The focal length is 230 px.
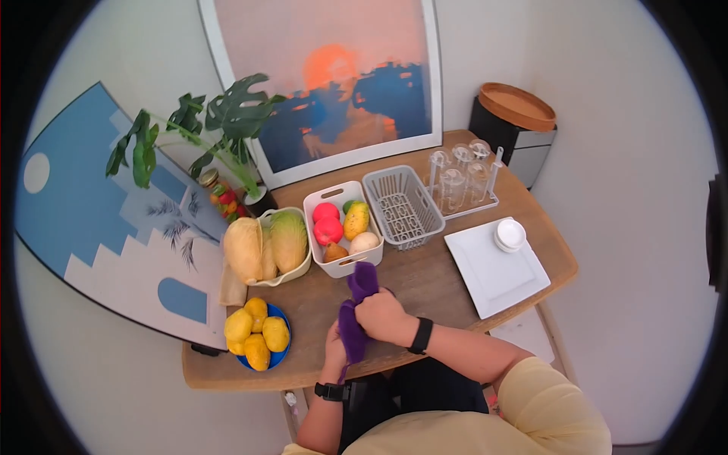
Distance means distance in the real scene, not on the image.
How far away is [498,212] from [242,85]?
2.546ft

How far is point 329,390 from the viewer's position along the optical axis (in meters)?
0.357

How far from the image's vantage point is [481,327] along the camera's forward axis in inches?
18.77

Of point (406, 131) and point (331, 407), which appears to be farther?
point (406, 131)

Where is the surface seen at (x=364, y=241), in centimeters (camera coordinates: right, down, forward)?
(-1.4, 1.7, 56.6)

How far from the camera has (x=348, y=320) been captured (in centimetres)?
39.4

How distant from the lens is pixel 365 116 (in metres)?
0.734

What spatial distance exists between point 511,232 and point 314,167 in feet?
2.269

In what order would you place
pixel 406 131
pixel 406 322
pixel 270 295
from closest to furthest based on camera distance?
pixel 406 322, pixel 270 295, pixel 406 131

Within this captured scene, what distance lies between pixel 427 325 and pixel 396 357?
0.604ft

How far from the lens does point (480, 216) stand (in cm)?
65.7

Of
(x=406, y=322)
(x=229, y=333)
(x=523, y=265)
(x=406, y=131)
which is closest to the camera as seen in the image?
(x=406, y=322)

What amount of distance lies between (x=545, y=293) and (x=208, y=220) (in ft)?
3.494

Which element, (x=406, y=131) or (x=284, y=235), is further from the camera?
(x=406, y=131)

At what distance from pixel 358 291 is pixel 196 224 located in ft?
1.928

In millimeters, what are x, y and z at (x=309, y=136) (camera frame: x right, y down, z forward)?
(-210, -336, 739)

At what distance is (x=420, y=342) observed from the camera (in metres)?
0.323

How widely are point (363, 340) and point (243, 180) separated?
0.624 meters

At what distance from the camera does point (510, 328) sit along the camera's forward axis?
1.163 m

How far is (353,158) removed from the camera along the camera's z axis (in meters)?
0.839

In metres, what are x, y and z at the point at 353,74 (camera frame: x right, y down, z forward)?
(-0.055, -0.505, 0.610)

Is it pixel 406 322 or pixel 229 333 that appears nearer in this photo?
pixel 406 322

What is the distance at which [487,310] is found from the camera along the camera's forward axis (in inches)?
19.11
